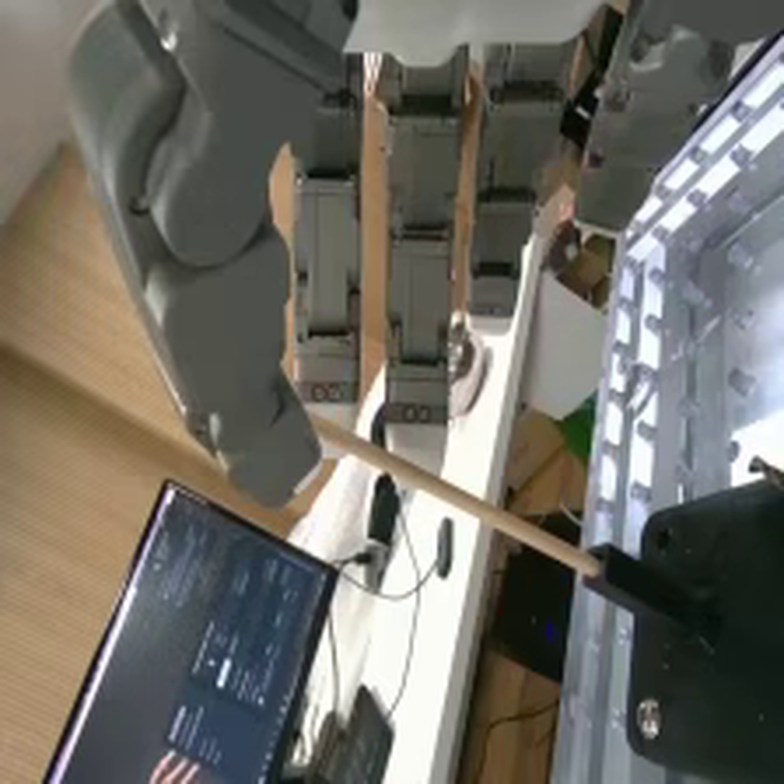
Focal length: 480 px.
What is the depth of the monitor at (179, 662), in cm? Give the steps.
Physical size ≈ 32.4 cm
Endpoints: (106, 632), (297, 710)
Size in pixels = √((297 − 106)² + (710 − 632)²) = 206 px
Depth = focal length × physical size ÷ size in pixels = 480 × 32.4 ÷ 206 = 75.5 cm
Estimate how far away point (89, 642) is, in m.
2.233
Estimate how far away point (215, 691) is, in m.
0.764
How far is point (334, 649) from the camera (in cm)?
96.6
